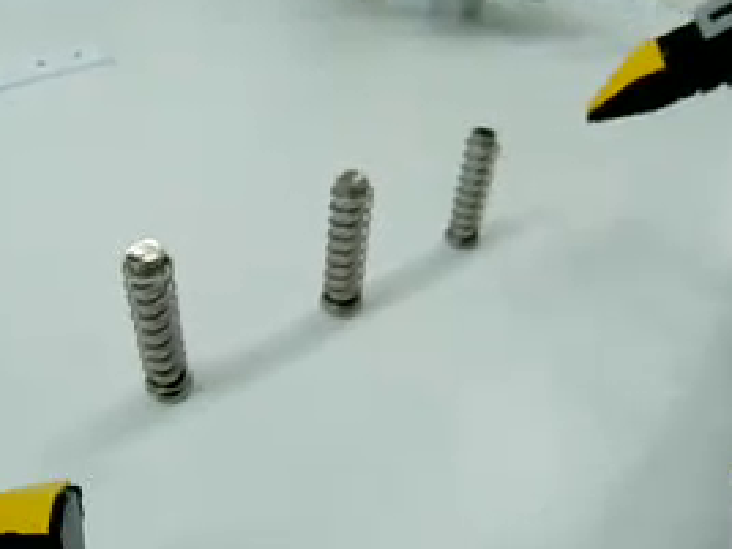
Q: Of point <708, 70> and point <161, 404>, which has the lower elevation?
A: Point <161, 404>.
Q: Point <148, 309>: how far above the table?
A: Approximately 4.2 cm.
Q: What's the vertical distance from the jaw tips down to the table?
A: Approximately 5.0 cm.
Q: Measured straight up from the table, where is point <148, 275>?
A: Approximately 5.6 cm.
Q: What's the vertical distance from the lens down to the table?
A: Approximately 16.0 cm.
